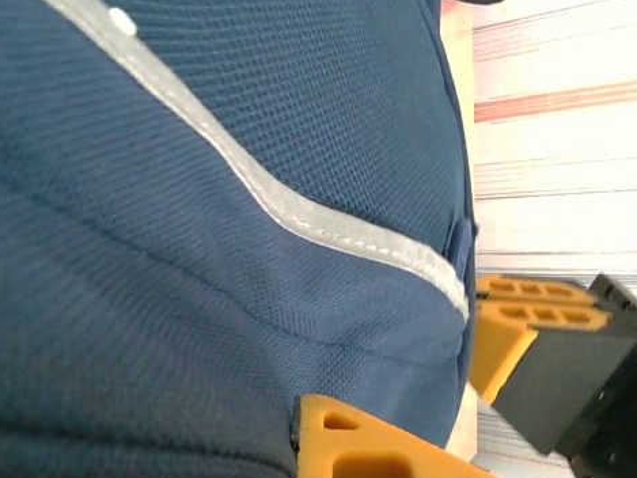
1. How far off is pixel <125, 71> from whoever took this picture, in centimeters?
7.1 centimeters.
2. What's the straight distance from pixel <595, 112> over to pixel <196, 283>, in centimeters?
70.1 centimeters.
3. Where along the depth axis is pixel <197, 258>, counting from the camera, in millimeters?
82 millimeters.
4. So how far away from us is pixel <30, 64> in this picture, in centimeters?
5.8 centimeters.
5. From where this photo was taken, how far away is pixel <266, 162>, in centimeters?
10.1 centimeters.
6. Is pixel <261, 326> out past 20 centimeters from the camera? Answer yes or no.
No.
